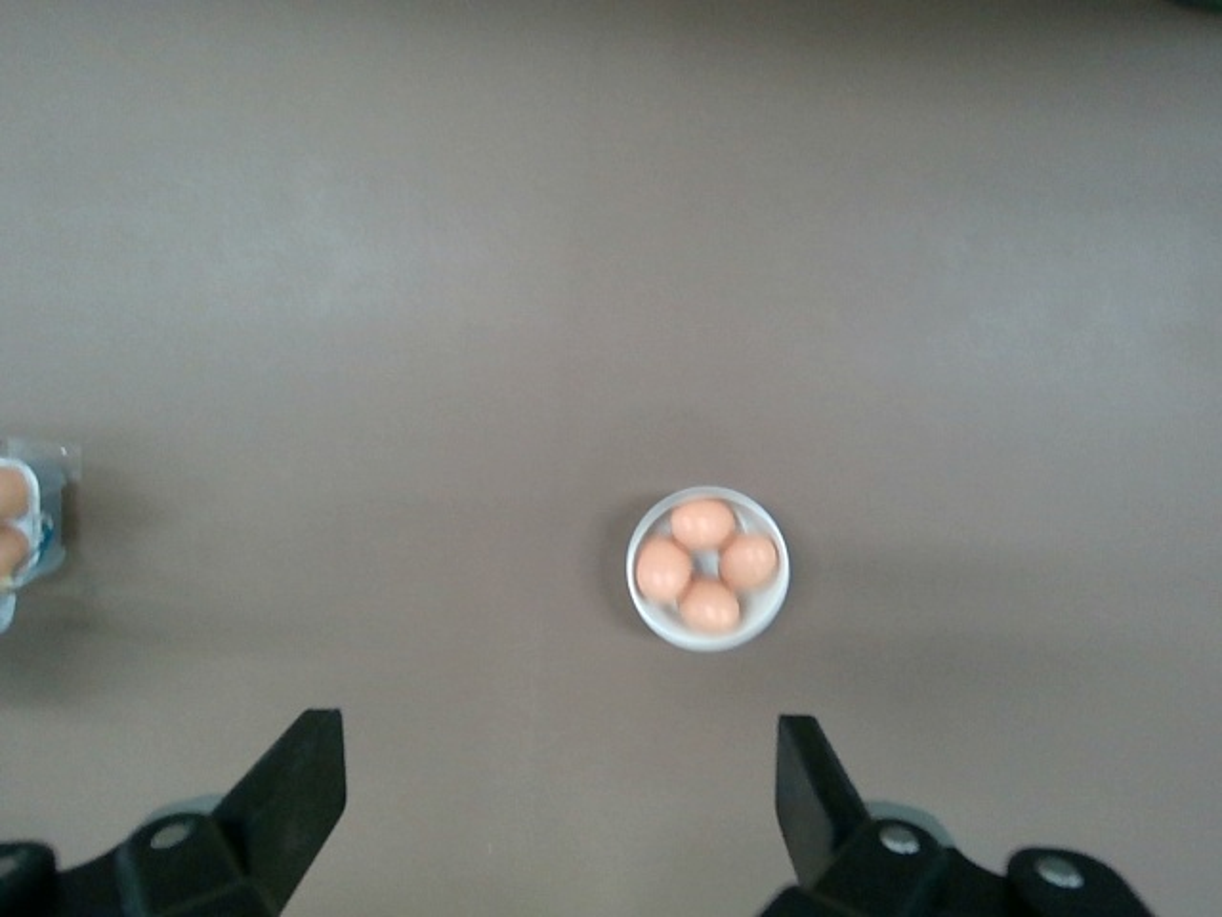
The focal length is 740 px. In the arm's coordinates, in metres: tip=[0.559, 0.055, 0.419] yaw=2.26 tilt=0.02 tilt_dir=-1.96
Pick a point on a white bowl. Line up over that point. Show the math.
White bowl: at (760, 602)
Going straight down, the gripper lands at: (602, 486)
Error right in the picture ≈ 0.118 m
Error up in the picture ≈ -0.084 m
Picture right, in the arm's axes = (cos(yaw), sin(yaw)) = (cos(2.26), sin(2.26)) = (-0.636, 0.772)
Picture up, in the arm's axes = (-sin(yaw), cos(yaw)) = (-0.772, -0.636)
Move = error right × picture right + error up × picture up = 0.118 × (-0.636, 0.772) + (-0.084) × (-0.772, -0.636) = (-0.010, 0.145) m
New position = tip + move = (0.559, 0.055) + (-0.010, 0.145) = (0.549, 0.200) m
Length of the move = √((-0.010)² + 0.145²) = 0.145 m
Lined up before moving (within 0.02 m)? 0.145 ≥ 0.02, so no
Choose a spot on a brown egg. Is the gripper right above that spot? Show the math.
Brown egg: at (711, 606)
Going straight down, the gripper lands at: (602, 486)
Error right in the picture ≈ 0.077 m
Error up in the picture ≈ -0.081 m
Picture right, in the arm's axes = (cos(yaw), sin(yaw)) = (cos(2.26), sin(2.26)) = (-0.636, 0.772)
Picture up, in the arm's axes = (-sin(yaw), cos(yaw)) = (-0.772, -0.636)
Move = error right × picture right + error up × picture up = 0.077 × (-0.636, 0.772) + (-0.081) × (-0.772, -0.636) = (0.014, 0.111) m
New position = tip + move = (0.559, 0.055) + (0.014, 0.111) = (0.573, 0.166) m
Length of the move = √(0.014² + 0.111²) = 0.112 m
Lined up (within 0.02 m)? 0.112 ≥ 0.02, so no
